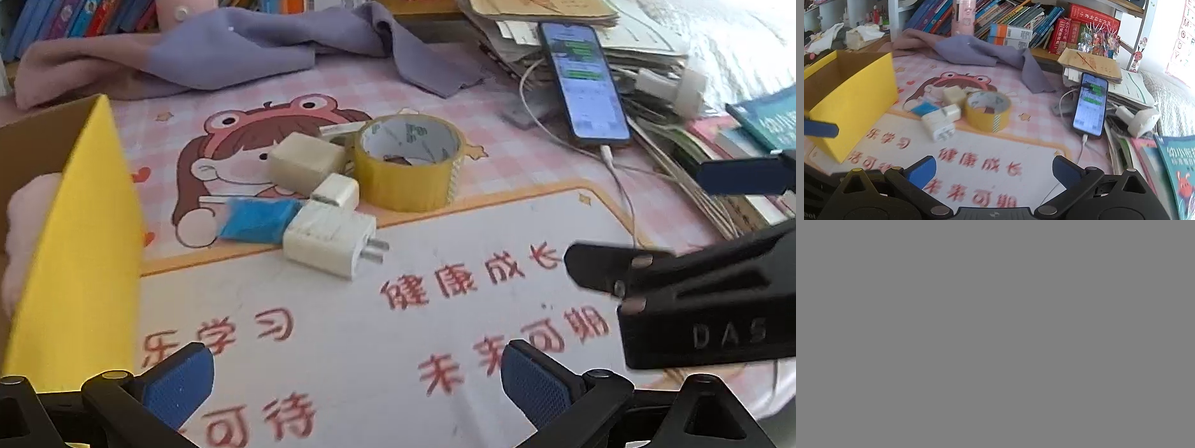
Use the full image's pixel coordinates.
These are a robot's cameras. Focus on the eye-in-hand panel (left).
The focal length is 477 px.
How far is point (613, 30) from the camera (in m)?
0.495
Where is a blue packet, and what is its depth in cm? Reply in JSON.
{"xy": [258, 221], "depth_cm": 33.9}
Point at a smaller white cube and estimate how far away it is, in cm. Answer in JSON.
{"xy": [336, 193], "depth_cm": 34.5}
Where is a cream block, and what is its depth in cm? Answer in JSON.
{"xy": [304, 163], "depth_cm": 36.9}
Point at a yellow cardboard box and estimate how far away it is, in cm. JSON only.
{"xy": [91, 239], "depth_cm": 22.7}
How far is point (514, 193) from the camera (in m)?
0.391
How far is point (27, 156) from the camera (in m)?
0.277
